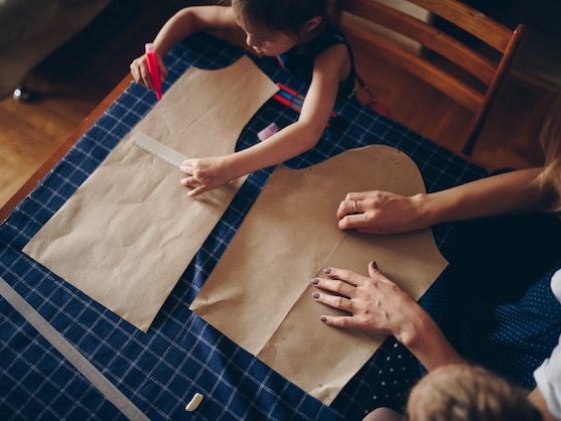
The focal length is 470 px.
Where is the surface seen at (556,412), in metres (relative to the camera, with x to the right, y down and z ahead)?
(0.36, 0.26, 0.62)

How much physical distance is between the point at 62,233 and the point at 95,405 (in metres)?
0.29

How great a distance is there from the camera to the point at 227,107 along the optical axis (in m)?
0.94

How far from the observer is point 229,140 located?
3.00 feet

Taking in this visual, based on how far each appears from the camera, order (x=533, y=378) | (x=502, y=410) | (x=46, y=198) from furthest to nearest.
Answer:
(x=46, y=198) > (x=533, y=378) > (x=502, y=410)

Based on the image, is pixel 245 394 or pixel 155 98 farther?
pixel 155 98

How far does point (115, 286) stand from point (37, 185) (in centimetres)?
26

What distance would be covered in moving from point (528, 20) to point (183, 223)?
5.22ft

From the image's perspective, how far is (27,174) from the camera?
5.14 feet

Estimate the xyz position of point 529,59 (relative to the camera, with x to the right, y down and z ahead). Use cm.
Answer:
(90, -55, 172)

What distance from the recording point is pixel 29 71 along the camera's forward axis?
1.49 m

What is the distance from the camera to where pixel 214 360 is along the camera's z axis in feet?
2.44

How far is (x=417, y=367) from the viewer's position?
75 cm

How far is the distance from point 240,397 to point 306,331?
14 centimetres

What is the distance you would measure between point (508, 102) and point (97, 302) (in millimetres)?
1542

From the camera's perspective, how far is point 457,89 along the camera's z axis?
3.32ft

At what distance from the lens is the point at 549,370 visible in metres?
0.63

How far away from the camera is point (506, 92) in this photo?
172cm

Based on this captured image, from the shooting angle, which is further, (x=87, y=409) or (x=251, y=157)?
(x=251, y=157)

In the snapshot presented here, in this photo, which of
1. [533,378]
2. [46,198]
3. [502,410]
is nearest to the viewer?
[502,410]

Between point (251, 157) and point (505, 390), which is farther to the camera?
point (251, 157)

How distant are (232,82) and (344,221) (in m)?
0.38

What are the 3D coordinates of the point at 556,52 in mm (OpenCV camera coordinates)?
(998, -570, 1713)
